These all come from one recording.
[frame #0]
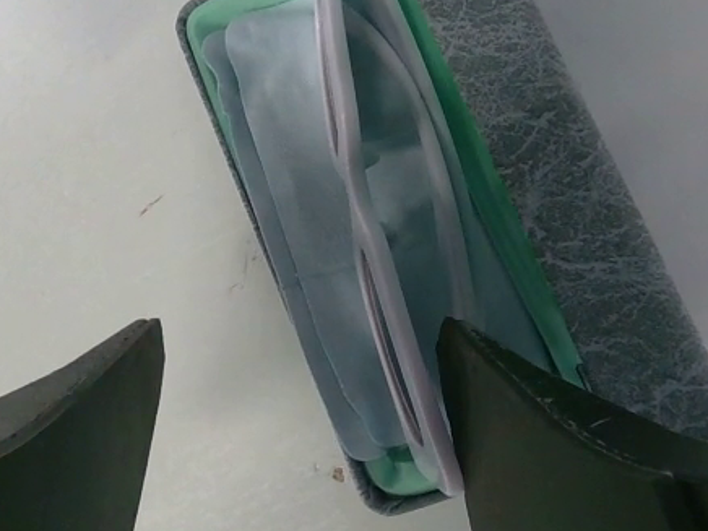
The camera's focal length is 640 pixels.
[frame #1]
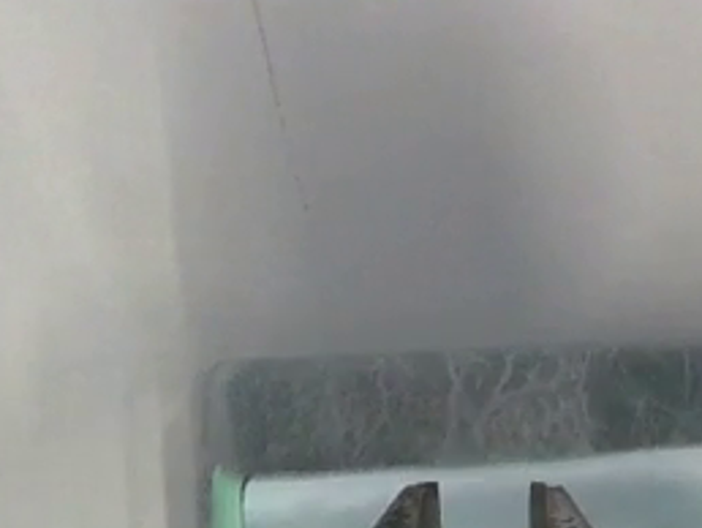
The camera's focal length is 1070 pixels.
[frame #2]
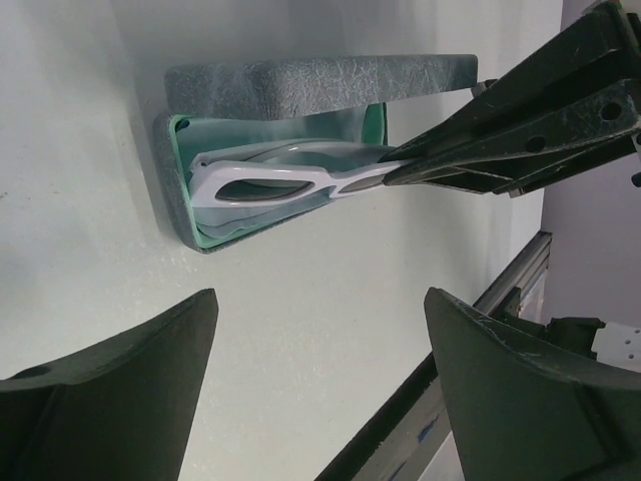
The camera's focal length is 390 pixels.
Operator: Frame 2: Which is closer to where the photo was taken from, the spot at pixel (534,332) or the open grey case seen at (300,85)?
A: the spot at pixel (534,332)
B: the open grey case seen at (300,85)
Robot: B
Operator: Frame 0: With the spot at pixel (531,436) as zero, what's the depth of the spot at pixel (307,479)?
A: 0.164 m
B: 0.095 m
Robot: B
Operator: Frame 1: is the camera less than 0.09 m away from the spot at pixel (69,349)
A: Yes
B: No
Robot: B
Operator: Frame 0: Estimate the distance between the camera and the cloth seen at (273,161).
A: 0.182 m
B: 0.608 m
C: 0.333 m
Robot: A
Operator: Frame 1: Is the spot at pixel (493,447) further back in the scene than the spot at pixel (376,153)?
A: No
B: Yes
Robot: A
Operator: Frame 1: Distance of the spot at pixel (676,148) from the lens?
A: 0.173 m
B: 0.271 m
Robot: B
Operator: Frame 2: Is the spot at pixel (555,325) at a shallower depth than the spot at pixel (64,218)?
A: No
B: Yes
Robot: A
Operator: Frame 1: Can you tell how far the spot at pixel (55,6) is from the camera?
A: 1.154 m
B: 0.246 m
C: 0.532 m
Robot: B
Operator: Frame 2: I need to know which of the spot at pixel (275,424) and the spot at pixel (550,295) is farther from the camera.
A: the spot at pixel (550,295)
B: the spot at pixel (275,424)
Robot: A
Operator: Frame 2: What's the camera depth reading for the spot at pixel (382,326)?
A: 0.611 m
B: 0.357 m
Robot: B
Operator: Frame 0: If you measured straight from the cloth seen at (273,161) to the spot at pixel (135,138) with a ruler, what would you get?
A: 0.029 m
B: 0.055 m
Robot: B
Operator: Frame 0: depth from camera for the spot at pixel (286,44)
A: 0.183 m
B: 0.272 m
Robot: A
